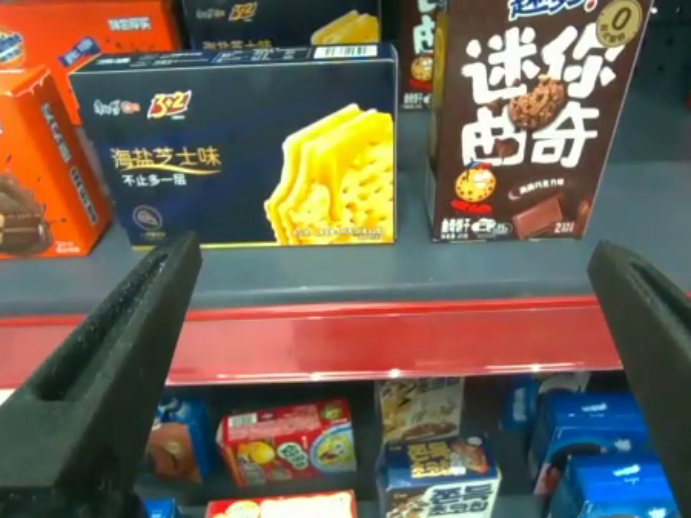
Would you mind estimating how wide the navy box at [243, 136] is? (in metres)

0.107 metres

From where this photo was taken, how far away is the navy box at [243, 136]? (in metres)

0.259 metres

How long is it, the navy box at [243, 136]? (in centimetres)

15.9 centimetres

